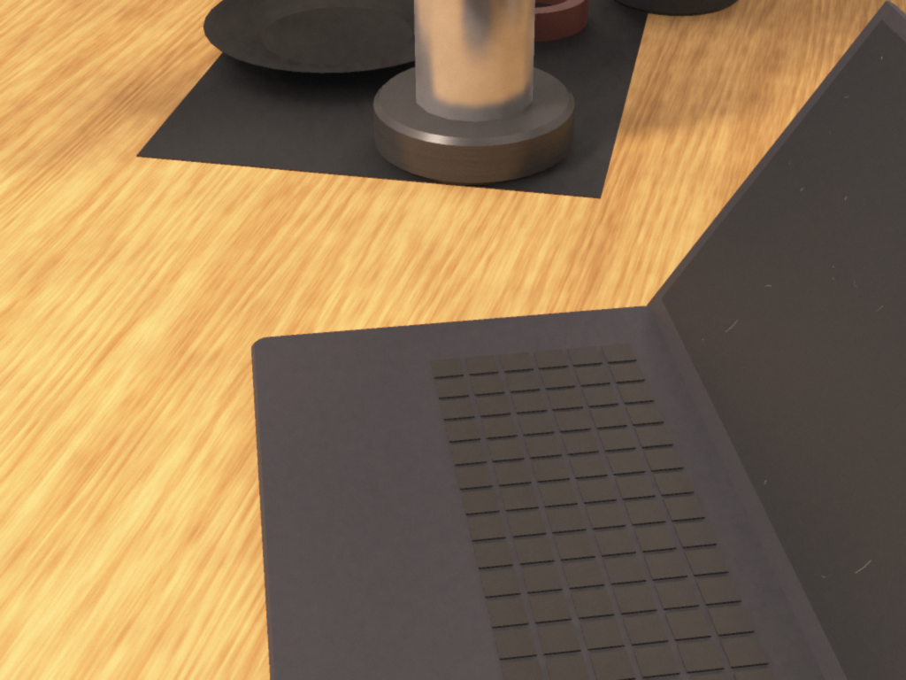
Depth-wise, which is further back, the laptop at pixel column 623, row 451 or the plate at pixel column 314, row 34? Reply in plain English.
That's the plate.
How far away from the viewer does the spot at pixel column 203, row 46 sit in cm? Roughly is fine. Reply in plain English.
About 122 cm from the camera.
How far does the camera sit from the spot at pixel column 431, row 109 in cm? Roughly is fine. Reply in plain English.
About 103 cm from the camera.
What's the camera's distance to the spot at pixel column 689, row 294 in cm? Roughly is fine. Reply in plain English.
The spot at pixel column 689, row 294 sits about 84 cm away.
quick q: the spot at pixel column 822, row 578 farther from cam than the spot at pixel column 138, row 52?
nope
